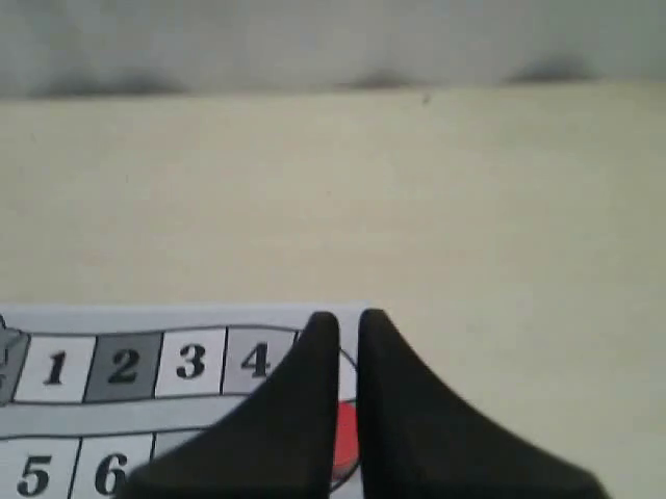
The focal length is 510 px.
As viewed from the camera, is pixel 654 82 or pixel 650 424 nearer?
pixel 650 424

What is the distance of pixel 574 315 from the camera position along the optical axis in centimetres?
37.5

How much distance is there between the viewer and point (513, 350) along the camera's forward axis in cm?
36.2

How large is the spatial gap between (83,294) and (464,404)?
14.55 inches

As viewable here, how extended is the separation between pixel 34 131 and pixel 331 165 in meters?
0.27

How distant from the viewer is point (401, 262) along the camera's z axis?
39.6 cm

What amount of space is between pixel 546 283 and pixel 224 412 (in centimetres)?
25.1

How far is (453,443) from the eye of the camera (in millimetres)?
64

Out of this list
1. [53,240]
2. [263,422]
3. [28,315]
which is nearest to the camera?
[263,422]

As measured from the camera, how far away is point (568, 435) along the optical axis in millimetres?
334

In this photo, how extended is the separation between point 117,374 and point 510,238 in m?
0.31

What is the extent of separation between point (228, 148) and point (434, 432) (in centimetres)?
41.2

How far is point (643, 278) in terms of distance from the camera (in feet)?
1.28

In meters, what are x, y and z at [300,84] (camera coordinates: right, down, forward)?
(-0.029, -0.135, 0.481)

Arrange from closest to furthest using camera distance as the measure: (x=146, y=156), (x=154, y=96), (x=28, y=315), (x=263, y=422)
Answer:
(x=263, y=422)
(x=28, y=315)
(x=146, y=156)
(x=154, y=96)

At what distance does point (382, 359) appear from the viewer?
9.1 cm

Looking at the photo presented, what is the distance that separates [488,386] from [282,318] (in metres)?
0.15

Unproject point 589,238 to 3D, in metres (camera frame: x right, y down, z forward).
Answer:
(0.203, 0.008, 0.407)

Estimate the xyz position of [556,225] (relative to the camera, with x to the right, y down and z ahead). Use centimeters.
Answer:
(18.0, -0.3, 41.4)

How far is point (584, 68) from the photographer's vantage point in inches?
18.84

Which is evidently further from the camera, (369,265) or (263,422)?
(369,265)

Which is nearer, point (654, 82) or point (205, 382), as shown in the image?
point (205, 382)

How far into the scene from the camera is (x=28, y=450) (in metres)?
0.33
